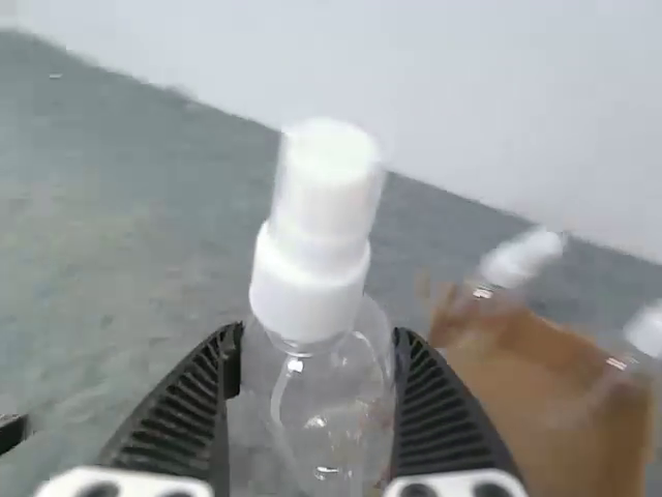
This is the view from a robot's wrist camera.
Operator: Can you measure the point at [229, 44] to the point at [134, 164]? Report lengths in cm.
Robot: The direct distance between the point at [229, 44] and the point at [134, 164] works out to 20.6 centimetres.
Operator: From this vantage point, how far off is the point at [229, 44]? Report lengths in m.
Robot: The point at [229, 44] has a depth from the camera of 0.577 metres.
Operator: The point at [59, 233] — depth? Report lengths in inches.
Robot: The camera is separated from the point at [59, 233] by 16.2 inches.
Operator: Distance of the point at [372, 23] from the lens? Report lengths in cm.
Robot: The point at [372, 23] sits 49.4 centimetres from the camera.
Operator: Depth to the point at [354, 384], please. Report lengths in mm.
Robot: The camera sees the point at [354, 384] at a depth of 127 millimetres.
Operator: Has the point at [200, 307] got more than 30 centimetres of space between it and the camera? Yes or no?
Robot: Yes.
